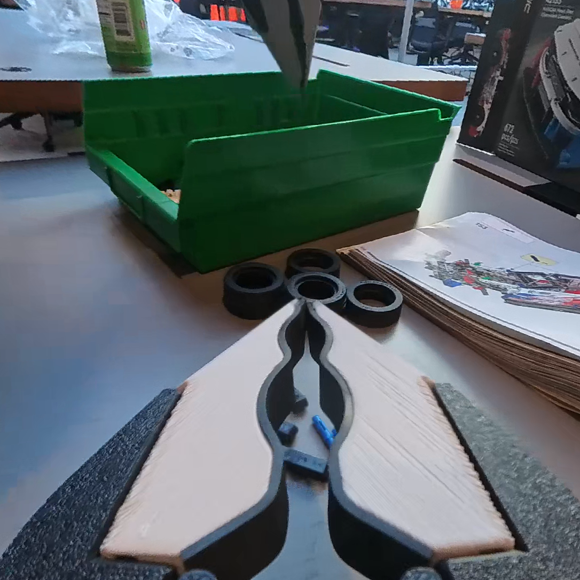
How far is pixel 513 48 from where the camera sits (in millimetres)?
616

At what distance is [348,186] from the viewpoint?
15.40 inches

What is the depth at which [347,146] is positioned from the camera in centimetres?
36.3

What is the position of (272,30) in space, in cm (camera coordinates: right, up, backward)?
(-1.2, 20.6, -38.7)

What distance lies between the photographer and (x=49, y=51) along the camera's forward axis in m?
0.717

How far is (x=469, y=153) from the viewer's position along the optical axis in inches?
26.39

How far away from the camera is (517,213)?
0.488m

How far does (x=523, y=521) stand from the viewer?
0.061 meters

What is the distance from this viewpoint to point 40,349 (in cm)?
27.2

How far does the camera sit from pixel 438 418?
0.084 m
